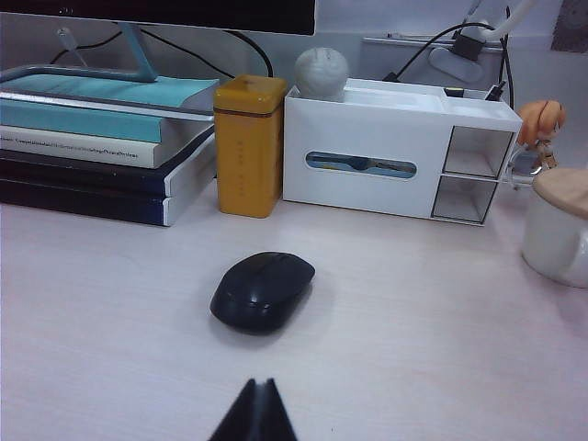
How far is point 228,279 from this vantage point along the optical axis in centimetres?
31.9

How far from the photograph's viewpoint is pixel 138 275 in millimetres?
362

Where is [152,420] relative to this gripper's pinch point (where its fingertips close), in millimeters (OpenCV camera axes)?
(-77, 81, 152)

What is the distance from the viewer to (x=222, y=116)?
1.335 ft

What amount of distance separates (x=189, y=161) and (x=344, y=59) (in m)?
0.199

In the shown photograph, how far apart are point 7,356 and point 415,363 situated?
0.914 ft

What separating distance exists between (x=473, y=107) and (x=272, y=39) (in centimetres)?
29.2

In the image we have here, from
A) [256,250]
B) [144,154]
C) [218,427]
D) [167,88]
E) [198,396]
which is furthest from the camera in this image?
[167,88]

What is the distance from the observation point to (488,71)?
1.775 ft

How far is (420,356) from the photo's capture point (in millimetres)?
300

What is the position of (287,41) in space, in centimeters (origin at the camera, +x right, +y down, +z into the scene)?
(-1.7, -24.4, 57.7)

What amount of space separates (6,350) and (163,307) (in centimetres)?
10.5

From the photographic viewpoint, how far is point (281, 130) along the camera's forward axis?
446mm

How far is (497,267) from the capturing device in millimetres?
398

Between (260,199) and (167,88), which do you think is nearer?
(260,199)

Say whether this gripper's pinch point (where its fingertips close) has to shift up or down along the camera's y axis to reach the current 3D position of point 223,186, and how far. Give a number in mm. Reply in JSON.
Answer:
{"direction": "up", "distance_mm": 73}

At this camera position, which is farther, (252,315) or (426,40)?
(426,40)

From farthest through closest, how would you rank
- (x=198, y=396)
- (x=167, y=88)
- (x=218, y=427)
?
(x=167, y=88) → (x=198, y=396) → (x=218, y=427)

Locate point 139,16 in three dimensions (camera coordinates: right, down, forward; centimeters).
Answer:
(-16.7, -21.1, 43.8)

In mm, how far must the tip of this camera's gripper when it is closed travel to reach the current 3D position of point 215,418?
180

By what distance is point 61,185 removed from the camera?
438 millimetres

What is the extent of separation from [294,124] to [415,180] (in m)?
0.143

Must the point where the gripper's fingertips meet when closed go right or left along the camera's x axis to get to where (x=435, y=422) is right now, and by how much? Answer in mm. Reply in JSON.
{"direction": "right", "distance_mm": 92}

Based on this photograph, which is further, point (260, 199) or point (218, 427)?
point (260, 199)

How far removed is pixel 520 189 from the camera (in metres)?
0.539

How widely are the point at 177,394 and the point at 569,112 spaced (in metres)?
0.565

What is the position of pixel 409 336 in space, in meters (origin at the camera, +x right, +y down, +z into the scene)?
(0.083, 0.088, 0.315)
